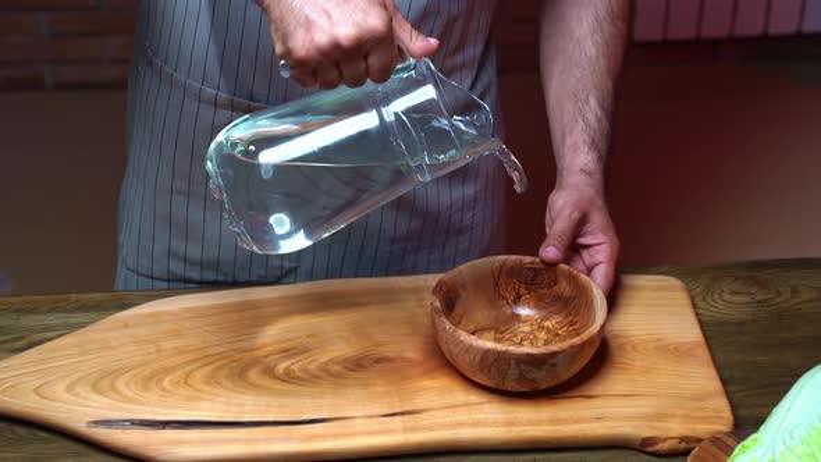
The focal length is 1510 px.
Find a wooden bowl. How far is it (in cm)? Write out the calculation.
Pixel: (518, 322)
Endpoints: (430, 313), (601, 327)
Apparent size = sqrt((601 - 430)^2 + (327 - 313)^2) = 172 px
Real size ≈ 14.7 cm
Depth = focal length * real size / apparent size = 1510 * 14.7 / 172 = 129.1 cm
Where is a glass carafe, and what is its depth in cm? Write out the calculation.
Pixel: (345, 155)
Endpoints: (217, 196), (487, 110)
Apparent size = sqrt((487 - 217)^2 + (196 - 110)^2) = 283 px
Real size ≈ 23.1 cm
Depth = focal length * real size / apparent size = 1510 * 23.1 / 283 = 123.3 cm
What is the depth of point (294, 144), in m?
1.217
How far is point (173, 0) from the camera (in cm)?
140.3
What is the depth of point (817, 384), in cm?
114.2
